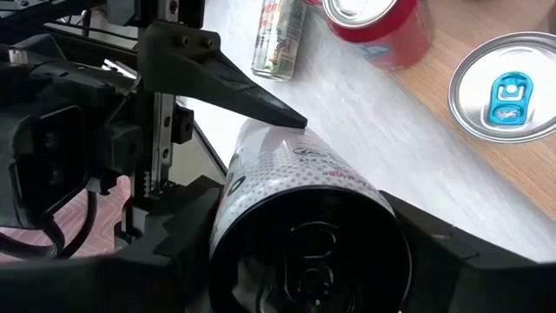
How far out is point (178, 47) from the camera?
0.12 m

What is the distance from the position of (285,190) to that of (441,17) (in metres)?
0.27

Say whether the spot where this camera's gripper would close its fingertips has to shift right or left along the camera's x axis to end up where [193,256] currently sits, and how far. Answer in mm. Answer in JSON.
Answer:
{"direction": "left", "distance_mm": 29}

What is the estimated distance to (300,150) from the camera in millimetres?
95

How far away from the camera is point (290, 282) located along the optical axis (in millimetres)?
82

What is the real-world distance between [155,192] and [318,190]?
4.63 inches

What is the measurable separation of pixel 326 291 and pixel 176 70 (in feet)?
0.34

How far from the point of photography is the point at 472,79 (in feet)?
0.46

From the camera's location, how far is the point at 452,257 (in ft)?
0.21

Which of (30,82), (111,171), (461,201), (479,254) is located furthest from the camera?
(461,201)

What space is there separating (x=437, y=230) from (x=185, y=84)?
0.359 feet

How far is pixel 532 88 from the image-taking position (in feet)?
0.42

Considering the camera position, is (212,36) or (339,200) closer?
(339,200)

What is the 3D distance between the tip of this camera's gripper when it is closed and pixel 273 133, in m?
0.03

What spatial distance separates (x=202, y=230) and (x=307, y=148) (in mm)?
45

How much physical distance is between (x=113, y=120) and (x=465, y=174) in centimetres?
31.5

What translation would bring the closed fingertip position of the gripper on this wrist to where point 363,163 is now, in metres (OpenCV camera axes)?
(0.097, -0.010, 0.236)

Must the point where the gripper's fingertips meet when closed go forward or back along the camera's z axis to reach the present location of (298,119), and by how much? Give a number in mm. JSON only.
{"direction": "forward", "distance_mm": 20}

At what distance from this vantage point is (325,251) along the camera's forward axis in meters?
0.08

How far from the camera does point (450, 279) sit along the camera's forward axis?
0.214 ft

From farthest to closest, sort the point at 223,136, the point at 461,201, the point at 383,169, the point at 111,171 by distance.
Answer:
the point at 223,136 → the point at 383,169 → the point at 461,201 → the point at 111,171

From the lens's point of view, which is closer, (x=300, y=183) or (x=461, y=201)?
(x=300, y=183)

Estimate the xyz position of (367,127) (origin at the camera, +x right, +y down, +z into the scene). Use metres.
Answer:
(0.112, -0.036, 0.340)

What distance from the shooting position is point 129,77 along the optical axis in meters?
0.14

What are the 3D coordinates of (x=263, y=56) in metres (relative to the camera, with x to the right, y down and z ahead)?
(-0.015, -0.125, 0.351)

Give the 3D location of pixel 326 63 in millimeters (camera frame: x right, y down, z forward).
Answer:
(66, -121, 363)

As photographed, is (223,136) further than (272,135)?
Yes
